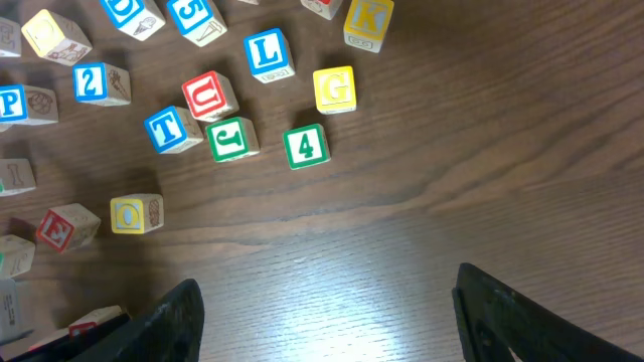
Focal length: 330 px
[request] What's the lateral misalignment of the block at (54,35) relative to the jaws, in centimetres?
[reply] Left 22.1 centimetres.
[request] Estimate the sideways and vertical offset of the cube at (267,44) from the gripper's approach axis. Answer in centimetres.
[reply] Left 4.1 centimetres, up 6.2 centimetres.
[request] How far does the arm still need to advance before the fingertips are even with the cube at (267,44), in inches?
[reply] Around 7.8 inches.
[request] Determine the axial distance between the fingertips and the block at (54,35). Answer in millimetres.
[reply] Around 221 millimetres.
